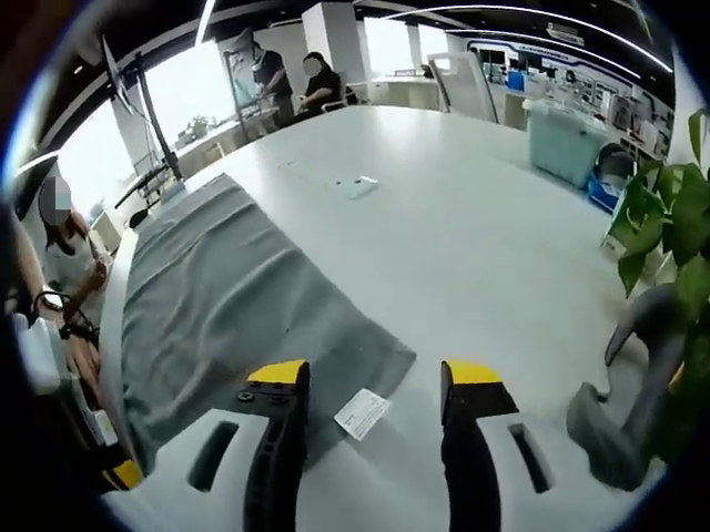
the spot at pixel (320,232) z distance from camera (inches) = 11.3
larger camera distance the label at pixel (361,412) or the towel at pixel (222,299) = towel
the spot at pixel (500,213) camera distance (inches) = 10.6
